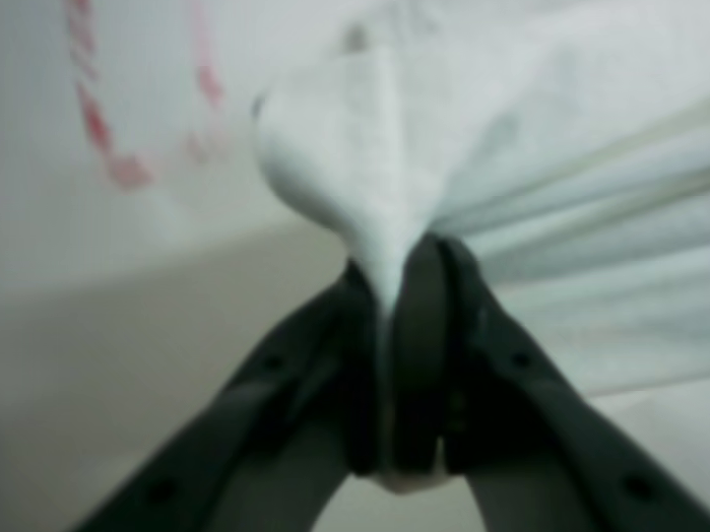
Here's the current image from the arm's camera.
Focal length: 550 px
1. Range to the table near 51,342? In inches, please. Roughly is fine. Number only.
14
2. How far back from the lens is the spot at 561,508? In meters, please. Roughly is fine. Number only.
0.06
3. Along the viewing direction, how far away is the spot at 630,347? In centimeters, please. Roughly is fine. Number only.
19
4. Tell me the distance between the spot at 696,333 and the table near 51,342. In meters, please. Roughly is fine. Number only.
0.35
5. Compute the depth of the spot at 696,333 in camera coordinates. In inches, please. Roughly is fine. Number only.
7
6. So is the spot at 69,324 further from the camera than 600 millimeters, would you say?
no
